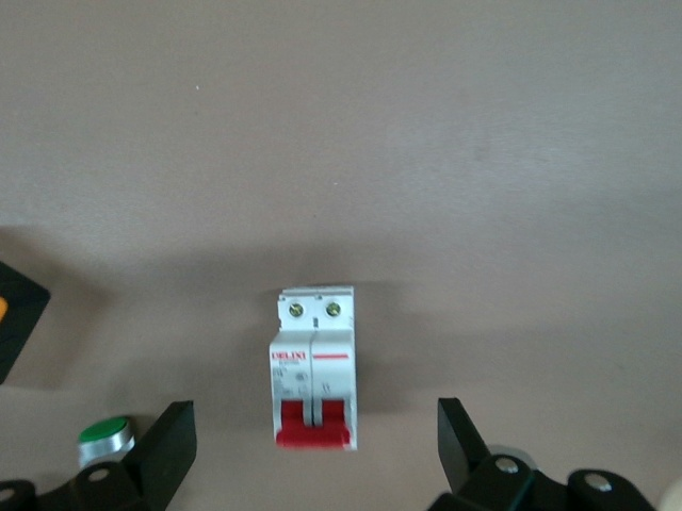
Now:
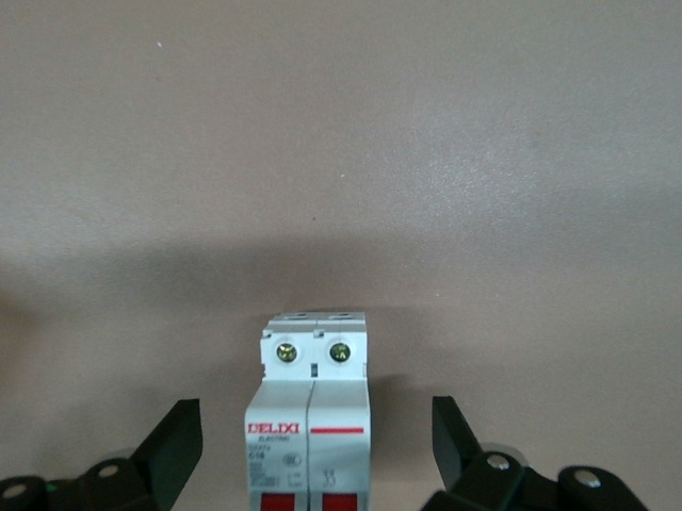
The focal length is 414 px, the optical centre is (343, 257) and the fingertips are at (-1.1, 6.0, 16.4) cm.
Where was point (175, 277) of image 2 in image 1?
[211, 261]
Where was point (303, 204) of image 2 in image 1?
[306, 205]
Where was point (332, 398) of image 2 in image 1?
[327, 338]
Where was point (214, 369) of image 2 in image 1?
[242, 329]
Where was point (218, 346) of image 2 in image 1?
[245, 312]
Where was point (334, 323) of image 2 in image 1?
[329, 290]
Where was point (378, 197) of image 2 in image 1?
[363, 199]
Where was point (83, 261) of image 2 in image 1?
[142, 250]
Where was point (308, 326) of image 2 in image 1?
[311, 292]
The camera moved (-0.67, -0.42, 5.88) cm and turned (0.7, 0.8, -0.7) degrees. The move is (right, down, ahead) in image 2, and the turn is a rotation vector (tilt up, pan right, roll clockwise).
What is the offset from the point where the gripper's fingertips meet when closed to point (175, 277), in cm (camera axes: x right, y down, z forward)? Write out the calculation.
In image 1: (211, 261)
Lens distortion: small
Without the rotation = (211, 261) rotated by (-0.7, -0.8, 0.7) degrees = (205, 264)
Disparity in x = 205 - 175 = 30 px
Pixels from centre = 205 - 343 = -138 px
Depth = (focal length * move right - pixels from centre * move ahead) / disparity = (414 * (-0.67) - (-138) * 5.88) / 30 = (-277.38 - (-811.44)) / 30 = 534.06 / 30 = 17.8 cm
Right of the camera = (x - centre x) * depth / focal length = (175 - 343) * 17.8 / 414 = -7.2 cm
Down from the camera = (y - centre y) * depth / focal length = (277 - 257) * 17.8 / 414 = 0.9 cm
Offset = (right, down, depth) - fingertips = (-7.2, 0.9, 17.8) - (-1.1, 6.0, 16.4) = (-6.1, -5.1, 1.4) cm
Between the fingers? no
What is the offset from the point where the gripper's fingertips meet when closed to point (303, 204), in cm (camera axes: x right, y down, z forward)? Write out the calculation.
In image 1: (306, 205)
Lens distortion: small
Without the rotation = (306, 205) rotated by (-0.7, -0.8, 0.7) degrees = (301, 210)
Disparity in y = 210 - 204 = 6 px, too small to triangulate
Estimated depth ~ 17.5 cm
Right of the camera = (x - centre x) * depth / focal length = (303 - 343) * 17.5 / 414 = -1.7 cm
Down from the camera = (y - centre y) * depth / focal length = (204 - 257) * 17.5 / 414 = -2.2 cm
Offset = (right, down, depth) - fingertips = (-1.7, -2.2, 17.5) - (-1.1, 6.0, 16.4) = (-0.6, -8.2, 1.1) cm
Between the fingers? no
